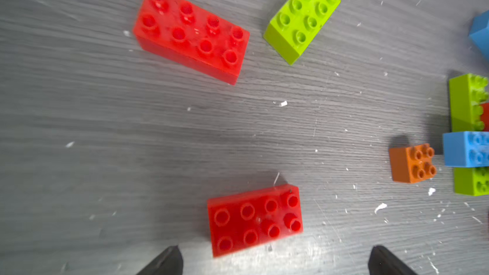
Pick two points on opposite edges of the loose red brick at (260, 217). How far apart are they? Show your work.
Physical span: about 6.1 cm
Edges: (209, 228), (301, 210)
Apparent span = sqrt((301 - 209)^2 + (228 - 210)^2) = 94 px
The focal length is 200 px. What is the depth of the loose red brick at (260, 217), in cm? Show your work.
Depth = focal length * physical span / apparent span = 200 * 6.1 / 94 = 13.0 cm
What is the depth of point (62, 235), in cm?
10.9
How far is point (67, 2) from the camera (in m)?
0.12
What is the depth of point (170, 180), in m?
0.13
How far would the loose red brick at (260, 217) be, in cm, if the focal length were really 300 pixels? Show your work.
Depth = focal length * physical span / apparent span = 300 * 6.1 / 94 = 19.5 cm
